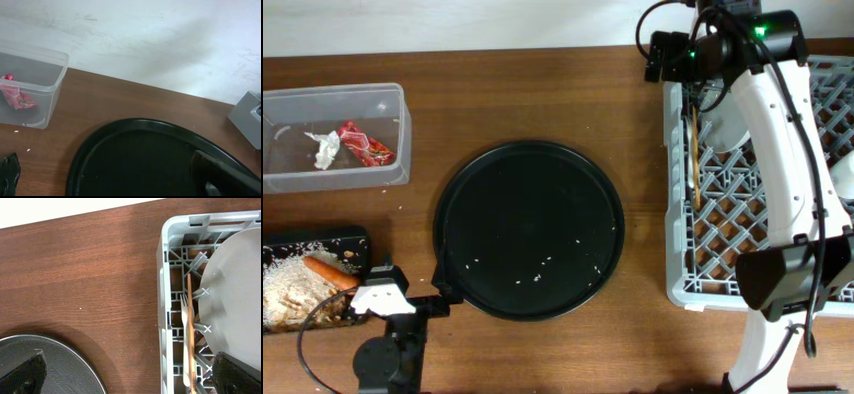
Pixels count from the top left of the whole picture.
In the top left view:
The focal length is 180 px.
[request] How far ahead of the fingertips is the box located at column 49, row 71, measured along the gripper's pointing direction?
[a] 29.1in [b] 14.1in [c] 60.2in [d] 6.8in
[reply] b
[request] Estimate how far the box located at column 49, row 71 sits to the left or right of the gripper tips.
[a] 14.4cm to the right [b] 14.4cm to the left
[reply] b
